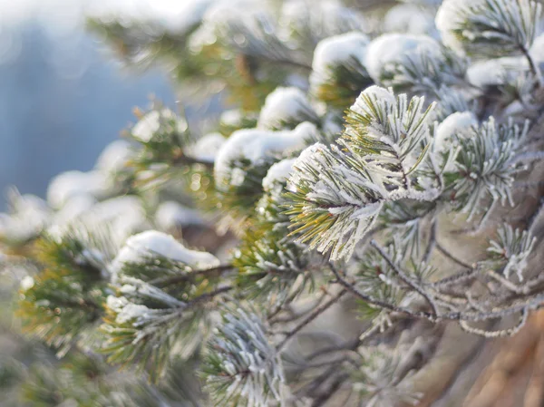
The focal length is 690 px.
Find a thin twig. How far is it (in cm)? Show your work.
Pixel: (405, 277)
Edges: (371, 240), (437, 314)
Size in pixels = sqrt((437 - 371)^2 + (314 - 240)^2) = 99 px
True size ≈ 7.6 cm
Depth = focal length * true size / size in pixels = 690 * 7.6 / 99 = 53.0 cm
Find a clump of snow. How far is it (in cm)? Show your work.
Pixel: (162, 249)
Edges: (121, 249), (218, 260)
Size in pixels = sqrt((218 - 121)^2 + (260 - 249)^2) = 98 px
True size ≈ 8.6 cm
Depth = focal length * true size / size in pixels = 690 * 8.6 / 98 = 60.6 cm
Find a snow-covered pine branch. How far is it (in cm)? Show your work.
Pixel: (360, 171)
Edges: (304, 240), (422, 99)
Size in pixels = sqrt((422 - 304)^2 + (240 - 99)^2) = 184 px
True size ≈ 11.9 cm
Depth = focal length * true size / size in pixels = 690 * 11.9 / 184 = 44.6 cm
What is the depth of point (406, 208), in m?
0.539
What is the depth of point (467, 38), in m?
0.584
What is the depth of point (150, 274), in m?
0.588
